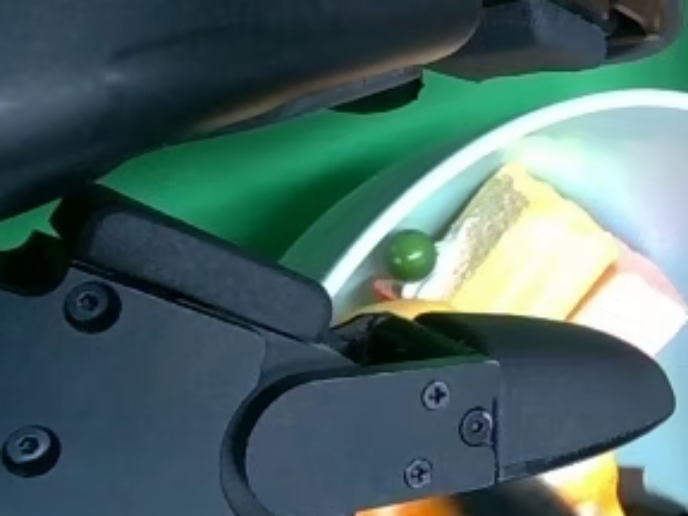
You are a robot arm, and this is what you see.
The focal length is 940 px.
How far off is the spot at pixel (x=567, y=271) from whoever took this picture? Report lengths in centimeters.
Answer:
Maybe 22.9 cm.
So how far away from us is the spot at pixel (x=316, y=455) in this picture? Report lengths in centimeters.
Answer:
10.2 cm.
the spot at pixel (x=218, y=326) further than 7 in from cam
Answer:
no
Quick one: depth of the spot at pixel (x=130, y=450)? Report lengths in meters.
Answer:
Looks like 0.095 m.
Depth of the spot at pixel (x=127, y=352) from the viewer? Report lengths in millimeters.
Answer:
I'd estimate 93 mm.
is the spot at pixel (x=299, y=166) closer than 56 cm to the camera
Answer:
yes
